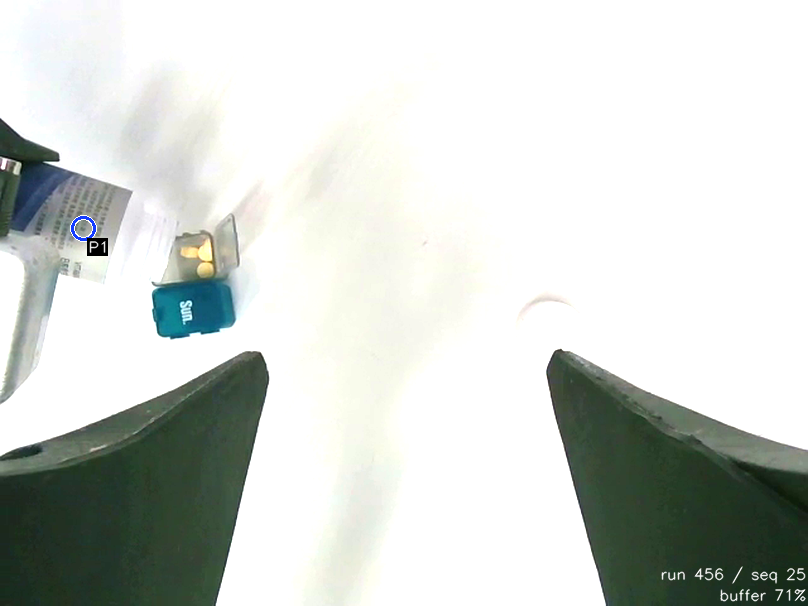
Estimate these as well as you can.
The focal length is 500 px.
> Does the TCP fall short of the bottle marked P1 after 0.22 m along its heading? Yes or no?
no
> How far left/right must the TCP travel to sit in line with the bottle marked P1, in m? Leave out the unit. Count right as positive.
-0.148
